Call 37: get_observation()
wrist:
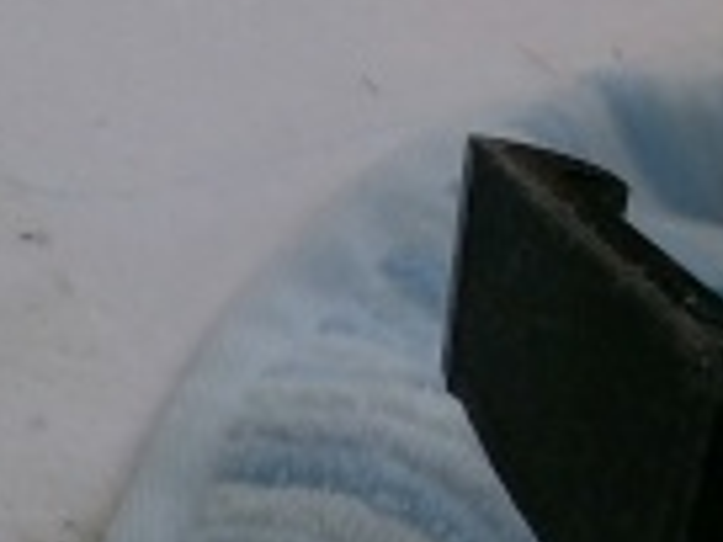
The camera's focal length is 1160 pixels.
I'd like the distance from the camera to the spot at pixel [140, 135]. It's about 21 centimetres away.
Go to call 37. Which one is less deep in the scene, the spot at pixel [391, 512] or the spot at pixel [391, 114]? Looks like the spot at pixel [391, 512].
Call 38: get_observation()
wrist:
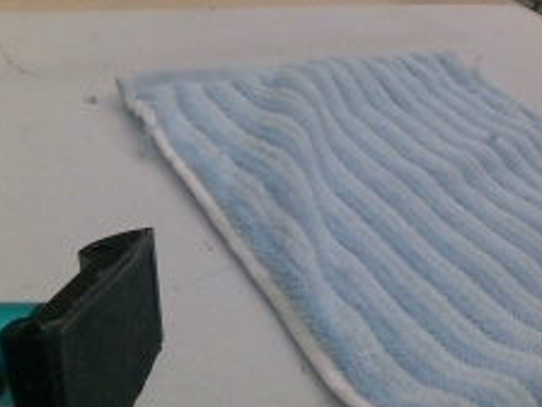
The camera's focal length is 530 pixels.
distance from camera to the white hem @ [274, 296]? Estimated at 18 centimetres.
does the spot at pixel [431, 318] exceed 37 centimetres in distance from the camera No.
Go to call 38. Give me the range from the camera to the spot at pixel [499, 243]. The spot at pixel [499, 243] sits about 23 centimetres away.
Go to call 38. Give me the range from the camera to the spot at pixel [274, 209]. 21 centimetres, roughly.
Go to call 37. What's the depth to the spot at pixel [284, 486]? I'd estimate 17 centimetres.
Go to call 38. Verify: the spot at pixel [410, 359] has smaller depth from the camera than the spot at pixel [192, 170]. Yes.
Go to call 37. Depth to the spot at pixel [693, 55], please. The spot at pixel [693, 55] sits about 29 centimetres away.
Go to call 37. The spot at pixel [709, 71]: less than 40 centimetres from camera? Yes.
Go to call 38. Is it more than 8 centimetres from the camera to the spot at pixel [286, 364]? Yes.
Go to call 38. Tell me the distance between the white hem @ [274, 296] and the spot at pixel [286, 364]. I'd say 3 centimetres.
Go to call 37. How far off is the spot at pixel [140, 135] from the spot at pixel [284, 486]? My estimate is 7 centimetres.
